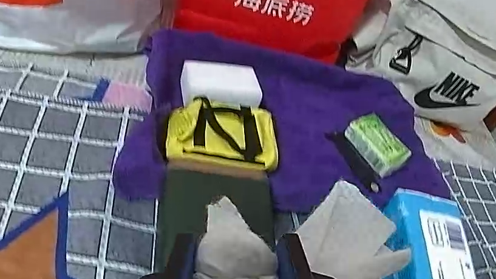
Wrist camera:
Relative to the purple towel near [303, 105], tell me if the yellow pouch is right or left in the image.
Left

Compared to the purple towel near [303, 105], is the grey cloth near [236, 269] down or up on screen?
Down

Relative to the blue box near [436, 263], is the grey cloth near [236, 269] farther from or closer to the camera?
Closer

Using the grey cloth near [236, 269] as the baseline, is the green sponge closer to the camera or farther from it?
Farther

